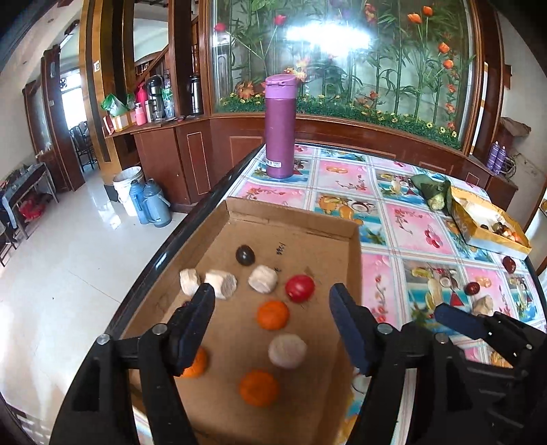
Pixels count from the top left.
[request] open gripper how much for the red tomato at (x=299, y=288)?
Options: 1.9 centimeters | 3.1 centimeters | 1.1 centimeters
[reply] 3.1 centimeters
[request] Find the depth of the cardboard tray at (x=295, y=241).
Options: 16.9 centimeters | 29.6 centimeters
[reply] 29.6 centimeters
